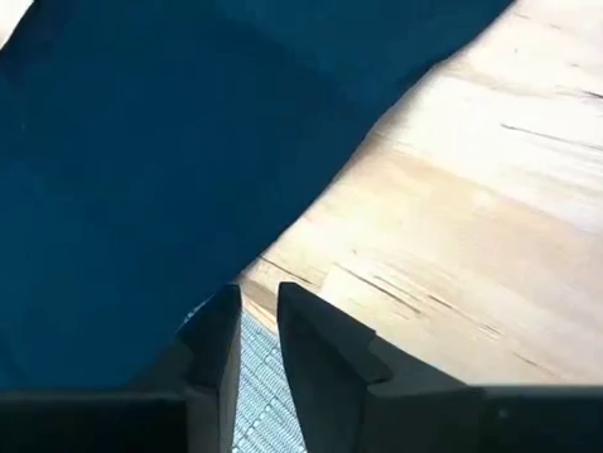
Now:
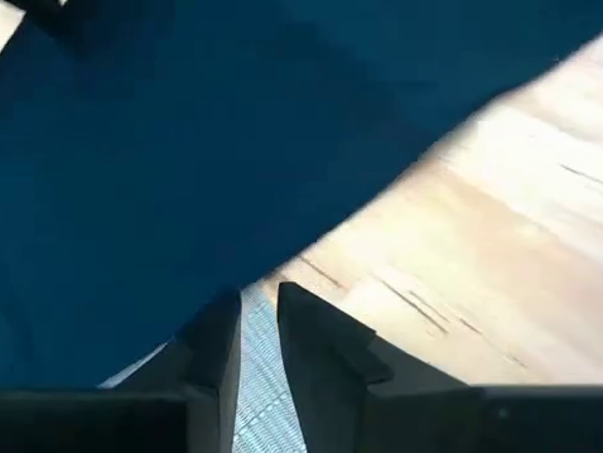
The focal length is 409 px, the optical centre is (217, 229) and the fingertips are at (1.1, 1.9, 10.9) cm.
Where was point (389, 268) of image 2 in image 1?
[352, 256]
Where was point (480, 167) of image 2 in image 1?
[424, 141]
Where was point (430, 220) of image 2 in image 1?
[384, 201]
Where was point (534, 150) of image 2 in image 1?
[474, 115]
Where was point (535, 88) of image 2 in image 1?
[468, 54]
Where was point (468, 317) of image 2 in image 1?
[438, 293]
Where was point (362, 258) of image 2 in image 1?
[324, 249]
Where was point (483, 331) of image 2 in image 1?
[455, 305]
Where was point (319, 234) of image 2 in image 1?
[281, 231]
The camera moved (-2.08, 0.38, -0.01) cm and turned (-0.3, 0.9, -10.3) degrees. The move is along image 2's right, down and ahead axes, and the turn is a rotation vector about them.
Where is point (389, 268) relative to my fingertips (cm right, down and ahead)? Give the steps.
In image 1: (352, 256)
Lens distortion: small
Without the rotation = (352, 256) rotated by (0.3, -0.9, 10.3) degrees = (338, 277)
Disparity in x = 338 − 389 = -51 px
Pixels from centre = 338 − 217 = 121 px
Depth = (focal length × move right − pixels from centre × move ahead) / disparity = (409 × (-2.08) − 121 × (-0.01)) / (-51) = (-850.72 − (-1.21)) / (-51) = -849.51 / (-51) = 16.7 cm
Right of the camera = (x − centre x) × depth / focal length = (389 − 217) × 16.7 / 409 = 7.0 cm
Down from the camera = (y − centre y) × depth / focal length = (268 − 229) × 16.7 / 409 = 1.6 cm
From the fingertips = (right, down, depth) − fingertips = (7.0, 1.6, 16.7) − (1.1, 1.9, 10.9) = (5.9, -0.3, 5.8) cm
Between the fingers? no
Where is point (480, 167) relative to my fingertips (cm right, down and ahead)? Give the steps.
In image 1: (424, 141)
Lens distortion: small
Without the rotation = (424, 141) rotated by (0.3, -0.9, 10.3) degrees = (429, 177)
Disparity in x = 429 − 480 = -51 px
Pixels from centre = 429 − 217 = 212 px
Depth = (focal length × move right − pixels from centre × move ahead) / disparity = (409 × (-2.08) − 212 × (-0.01)) / (-51) = (-850.72 − (-2.12)) / (-51) = -848.6 / (-51) = 16.6 cm
Right of the camera ≈ 10.8 cm
Down from the camera ≈ -2.6 cm
From the fingertips = (right, down, depth) − fingertips = (10.8, -2.6, 16.6) − (1.1, 1.9, 10.9) = (9.7, -4.5, 5.7) cm
Between the fingers? no
